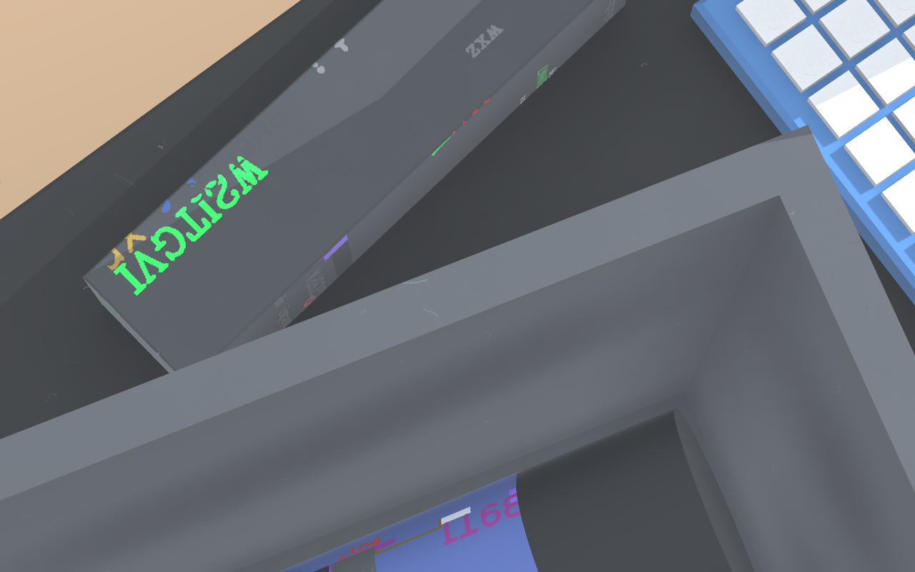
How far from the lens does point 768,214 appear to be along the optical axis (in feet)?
1.559

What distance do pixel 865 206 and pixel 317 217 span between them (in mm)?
172

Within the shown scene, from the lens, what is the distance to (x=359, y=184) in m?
0.654

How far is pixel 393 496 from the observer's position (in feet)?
2.110

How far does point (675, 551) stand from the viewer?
474 mm

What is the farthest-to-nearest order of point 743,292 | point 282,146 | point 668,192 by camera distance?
point 282,146, point 743,292, point 668,192

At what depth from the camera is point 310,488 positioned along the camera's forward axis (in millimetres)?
576

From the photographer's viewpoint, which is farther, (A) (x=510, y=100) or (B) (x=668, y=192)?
(A) (x=510, y=100)

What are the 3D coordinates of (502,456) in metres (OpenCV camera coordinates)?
(0.014, 0.052, 0.652)

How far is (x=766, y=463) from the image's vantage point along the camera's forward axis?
58.7cm

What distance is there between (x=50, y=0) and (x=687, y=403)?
0.483 m

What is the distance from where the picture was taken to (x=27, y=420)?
674 mm

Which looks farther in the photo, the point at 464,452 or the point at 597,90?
the point at 597,90

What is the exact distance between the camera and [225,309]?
645 mm

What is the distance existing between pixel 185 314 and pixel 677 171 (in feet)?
0.544

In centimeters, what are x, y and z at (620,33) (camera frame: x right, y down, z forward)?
(5.3, -8.2, 70.4)

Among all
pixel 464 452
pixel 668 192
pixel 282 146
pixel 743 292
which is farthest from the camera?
pixel 282 146

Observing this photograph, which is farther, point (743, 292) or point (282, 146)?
point (282, 146)

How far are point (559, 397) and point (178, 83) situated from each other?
2.229ft

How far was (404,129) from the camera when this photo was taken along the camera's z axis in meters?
0.658

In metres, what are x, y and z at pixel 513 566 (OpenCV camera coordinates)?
(0.013, 0.063, 0.483)

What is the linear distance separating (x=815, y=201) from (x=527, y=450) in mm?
219

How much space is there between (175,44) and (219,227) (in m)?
0.548
